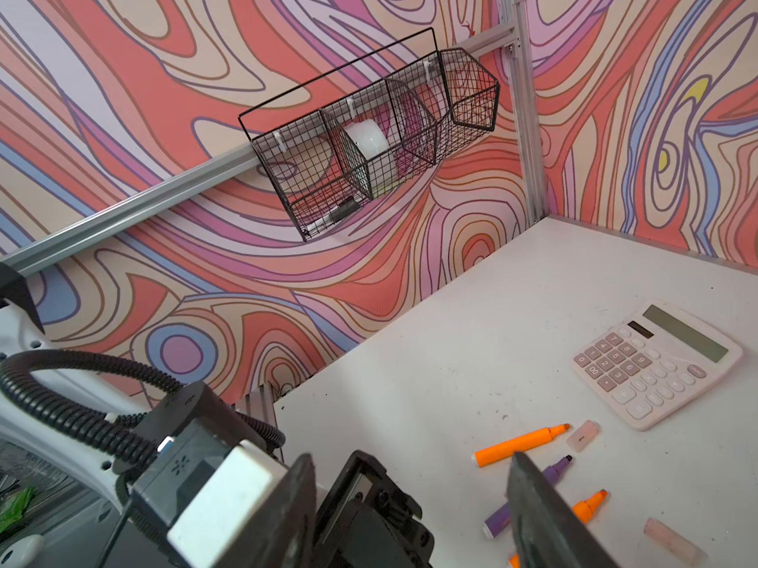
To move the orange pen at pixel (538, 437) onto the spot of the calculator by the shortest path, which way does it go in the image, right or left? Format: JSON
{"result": "right"}
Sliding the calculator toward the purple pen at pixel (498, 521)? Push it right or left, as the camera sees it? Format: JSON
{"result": "left"}
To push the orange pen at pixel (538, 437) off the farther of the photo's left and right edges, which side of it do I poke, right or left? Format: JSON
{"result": "right"}
